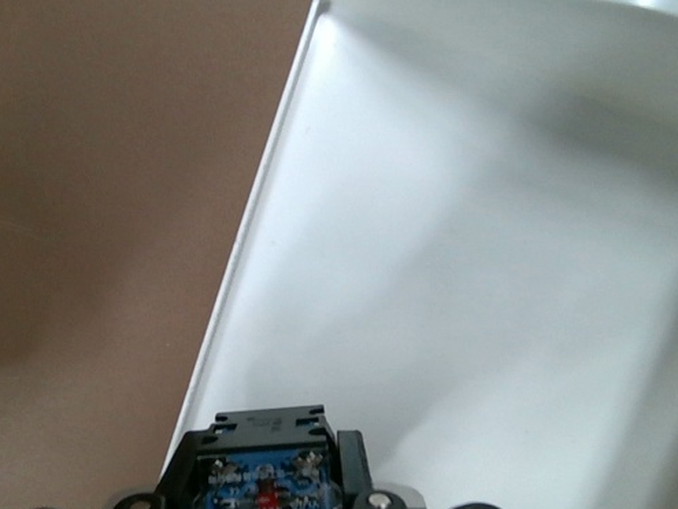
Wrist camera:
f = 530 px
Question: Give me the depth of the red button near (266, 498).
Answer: 13.3 centimetres

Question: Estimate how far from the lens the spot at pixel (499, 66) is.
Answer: 17.1 centimetres

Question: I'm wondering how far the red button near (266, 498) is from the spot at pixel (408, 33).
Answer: 14.2 centimetres

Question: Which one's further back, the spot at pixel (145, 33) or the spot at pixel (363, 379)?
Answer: The spot at pixel (145, 33)

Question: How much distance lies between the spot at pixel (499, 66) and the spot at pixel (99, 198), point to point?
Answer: 24.1 centimetres

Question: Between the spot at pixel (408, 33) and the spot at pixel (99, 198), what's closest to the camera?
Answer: The spot at pixel (408, 33)

